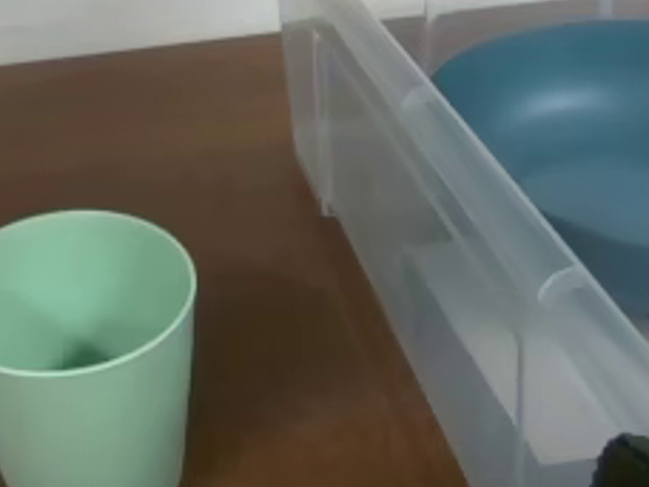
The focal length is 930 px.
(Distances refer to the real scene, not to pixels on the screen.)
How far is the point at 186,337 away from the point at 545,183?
0.680ft

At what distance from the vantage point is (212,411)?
1.118ft

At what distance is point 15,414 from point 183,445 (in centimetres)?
6.6

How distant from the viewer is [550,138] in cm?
43.0

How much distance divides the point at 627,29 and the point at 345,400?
0.712ft

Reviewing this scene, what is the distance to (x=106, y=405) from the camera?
24.5cm

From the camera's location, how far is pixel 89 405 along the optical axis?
0.794 feet

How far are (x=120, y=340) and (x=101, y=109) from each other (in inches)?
10.01

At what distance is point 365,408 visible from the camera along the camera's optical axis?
13.59 inches

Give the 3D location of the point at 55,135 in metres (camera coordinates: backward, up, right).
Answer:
(-0.512, 0.062, -0.155)

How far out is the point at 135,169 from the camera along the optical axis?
479 mm

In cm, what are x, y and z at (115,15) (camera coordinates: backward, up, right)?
(-59.8, 15.2, -14.0)

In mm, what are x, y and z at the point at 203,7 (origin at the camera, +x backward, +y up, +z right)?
(-611, 160, -82)

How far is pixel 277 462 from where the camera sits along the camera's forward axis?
323 mm

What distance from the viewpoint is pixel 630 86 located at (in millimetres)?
440

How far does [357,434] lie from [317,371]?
0.110 feet

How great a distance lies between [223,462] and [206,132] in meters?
0.236

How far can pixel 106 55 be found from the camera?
603mm
